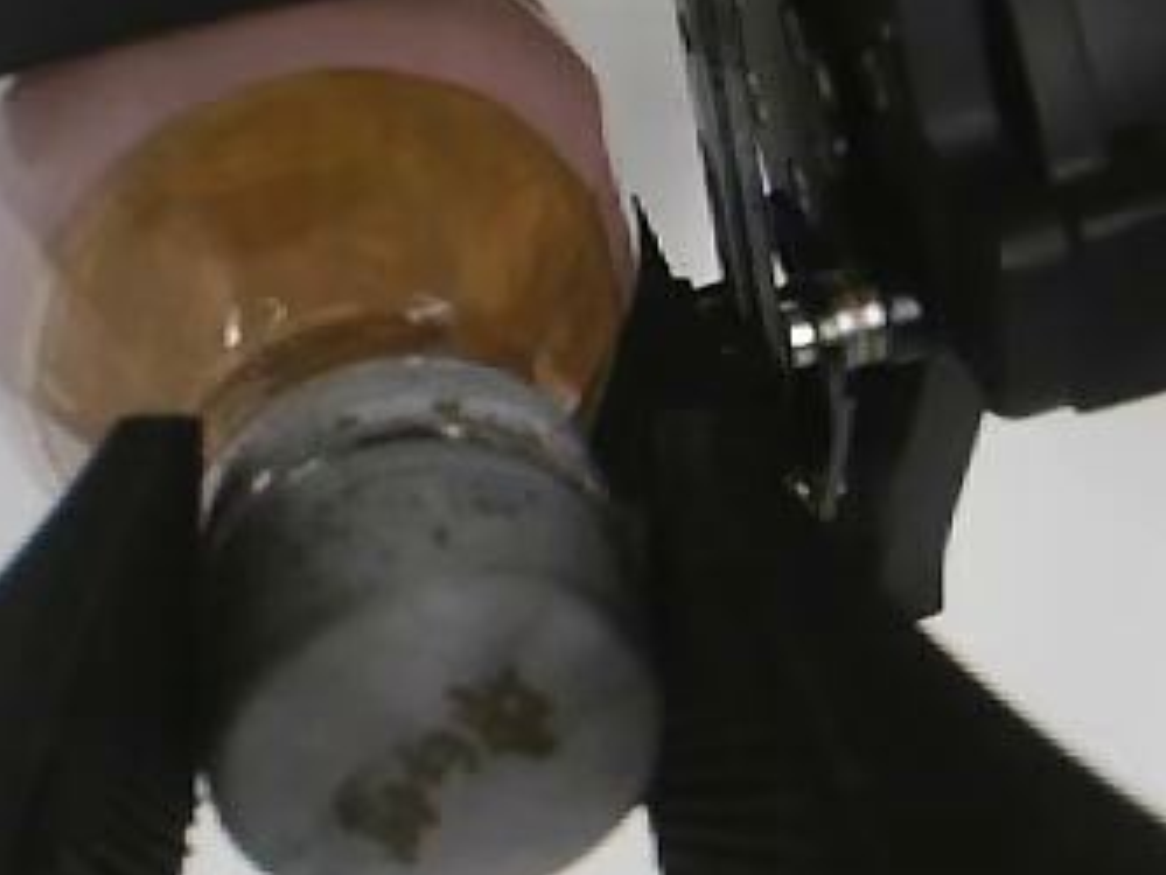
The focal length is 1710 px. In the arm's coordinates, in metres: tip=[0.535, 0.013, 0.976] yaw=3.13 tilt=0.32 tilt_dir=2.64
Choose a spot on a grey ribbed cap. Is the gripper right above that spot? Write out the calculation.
Grey ribbed cap: at (442, 698)
Spot straight below the gripper: (433, 565)
Gap right in the image: about -0.005 m
Gap up in the image: about 0.010 m, after correcting for the viewing angle (in raw pixels, the point is below the landing spot)
Image right, in the arm's axes = (cos(yaw), sin(yaw)) = (cos(3.13), sin(3.13)) = (-1.000, 0.012)
Image up, in the arm's axes = (-sin(yaw), cos(yaw)) = (-0.012, -1.000)
Move = gap right * image right + gap up * image up = -0.005 * (-1.000, 0.012) + 0.010 * (-0.012, -1.000) = (0.005, -0.010) m
New position = tip + move = (0.535, 0.013) + (0.005, -0.010) = (0.540, 0.003) m
Length of the move = sqrt(0.005^2 + (-0.010)^2) = 0.011 m
Lined up (within 0.02 m)? 0.011 < 0.02, so yes
